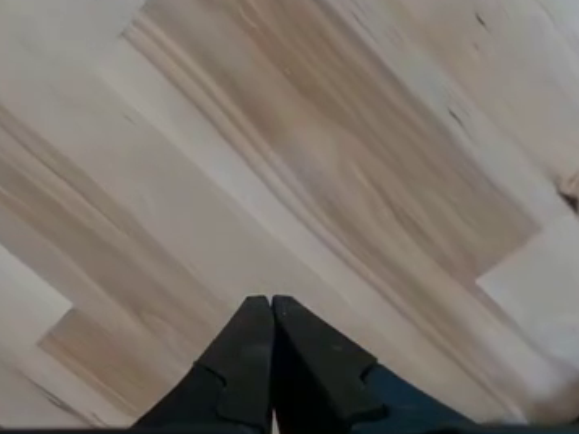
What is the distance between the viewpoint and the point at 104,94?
19.7 cm

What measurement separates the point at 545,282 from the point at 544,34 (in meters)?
0.099

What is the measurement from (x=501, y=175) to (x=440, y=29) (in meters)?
0.061

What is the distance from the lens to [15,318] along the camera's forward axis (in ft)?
0.757

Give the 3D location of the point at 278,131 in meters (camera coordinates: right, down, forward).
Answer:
(-0.005, -0.033, 0.204)

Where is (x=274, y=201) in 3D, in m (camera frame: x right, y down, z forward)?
(-0.007, -0.006, 0.214)

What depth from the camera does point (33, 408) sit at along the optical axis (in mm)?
250

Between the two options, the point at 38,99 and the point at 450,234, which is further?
the point at 450,234

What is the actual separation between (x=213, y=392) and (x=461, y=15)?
17.2 centimetres

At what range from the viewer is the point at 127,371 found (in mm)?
242

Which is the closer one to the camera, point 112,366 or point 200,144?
point 200,144

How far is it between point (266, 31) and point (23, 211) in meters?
0.125

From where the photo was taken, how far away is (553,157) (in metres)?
0.211

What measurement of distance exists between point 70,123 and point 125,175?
3.0cm

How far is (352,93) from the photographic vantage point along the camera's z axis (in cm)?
20.0

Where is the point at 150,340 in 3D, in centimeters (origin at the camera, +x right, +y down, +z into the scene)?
(-6.5, 5.8, 23.7)

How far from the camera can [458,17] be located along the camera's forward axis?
192mm

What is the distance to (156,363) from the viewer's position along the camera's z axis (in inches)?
9.50

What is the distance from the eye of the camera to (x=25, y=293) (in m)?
0.226

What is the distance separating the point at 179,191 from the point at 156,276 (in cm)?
4.1

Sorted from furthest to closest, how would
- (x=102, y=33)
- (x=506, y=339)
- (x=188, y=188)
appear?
(x=506, y=339) → (x=188, y=188) → (x=102, y=33)

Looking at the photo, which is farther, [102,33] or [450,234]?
[450,234]

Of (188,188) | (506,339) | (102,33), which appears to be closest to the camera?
(102,33)
